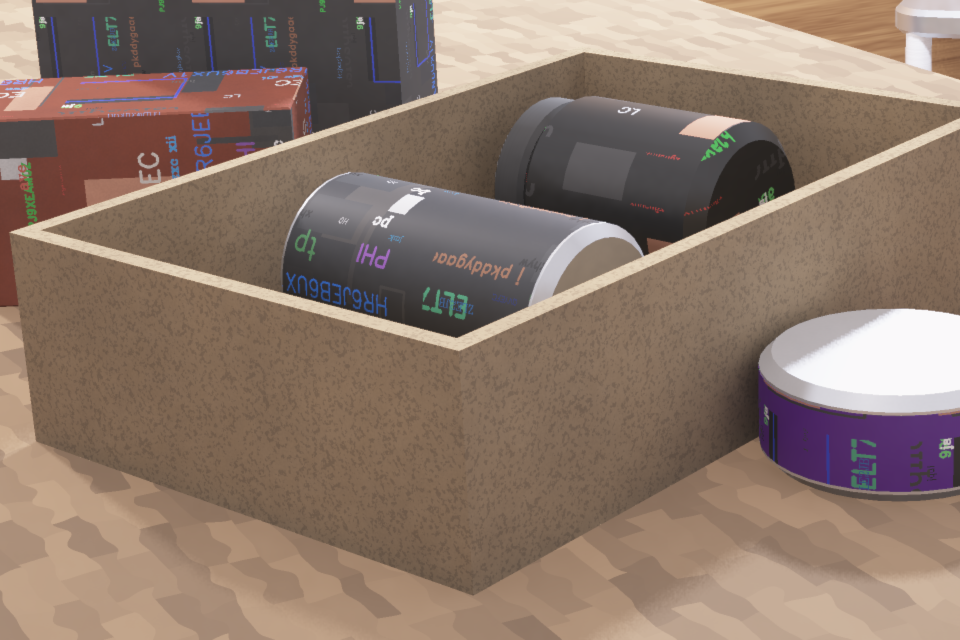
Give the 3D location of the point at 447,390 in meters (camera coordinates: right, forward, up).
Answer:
(-0.009, 0.645, -0.020)

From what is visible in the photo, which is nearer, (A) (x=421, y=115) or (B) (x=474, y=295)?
(B) (x=474, y=295)

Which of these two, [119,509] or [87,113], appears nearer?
[119,509]

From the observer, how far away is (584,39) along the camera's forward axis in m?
1.315

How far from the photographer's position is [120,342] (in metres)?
0.741

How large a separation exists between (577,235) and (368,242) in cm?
8.0

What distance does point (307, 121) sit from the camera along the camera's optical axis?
3.113ft

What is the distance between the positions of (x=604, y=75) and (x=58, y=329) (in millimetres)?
294

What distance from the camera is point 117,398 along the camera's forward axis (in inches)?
29.55

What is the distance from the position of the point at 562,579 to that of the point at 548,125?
0.266m

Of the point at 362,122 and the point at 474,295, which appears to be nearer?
the point at 474,295

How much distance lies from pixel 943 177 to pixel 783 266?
0.100 m

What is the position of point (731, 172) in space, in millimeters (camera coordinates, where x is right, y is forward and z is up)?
(92, 846, 54)

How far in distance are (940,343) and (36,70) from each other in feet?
2.356

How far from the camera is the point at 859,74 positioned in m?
1.206

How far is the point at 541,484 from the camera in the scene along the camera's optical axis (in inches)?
26.65

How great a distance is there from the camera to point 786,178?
0.874 m

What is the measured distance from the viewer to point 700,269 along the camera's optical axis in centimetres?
71.7

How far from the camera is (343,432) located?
68.0 cm

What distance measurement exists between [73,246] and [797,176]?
0.305 m

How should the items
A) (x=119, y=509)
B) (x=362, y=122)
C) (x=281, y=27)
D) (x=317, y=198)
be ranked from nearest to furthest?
(x=119, y=509), (x=317, y=198), (x=362, y=122), (x=281, y=27)

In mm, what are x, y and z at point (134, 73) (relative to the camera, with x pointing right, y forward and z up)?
(-150, 1004, 107)

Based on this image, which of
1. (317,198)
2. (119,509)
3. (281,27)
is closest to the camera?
(119,509)
